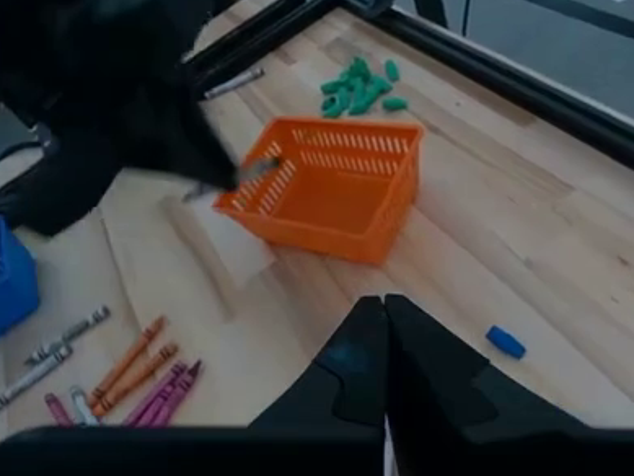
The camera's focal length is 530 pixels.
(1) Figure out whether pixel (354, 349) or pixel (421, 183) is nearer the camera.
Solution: pixel (354, 349)
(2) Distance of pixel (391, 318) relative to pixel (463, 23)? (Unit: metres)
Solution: 2.243
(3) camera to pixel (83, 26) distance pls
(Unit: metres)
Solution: 0.258
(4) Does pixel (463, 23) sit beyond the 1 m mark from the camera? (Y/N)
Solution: Y
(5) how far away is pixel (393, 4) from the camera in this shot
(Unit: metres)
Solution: 0.608
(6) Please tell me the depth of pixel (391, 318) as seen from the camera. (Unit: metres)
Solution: 0.095
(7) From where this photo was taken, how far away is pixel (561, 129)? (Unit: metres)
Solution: 0.430
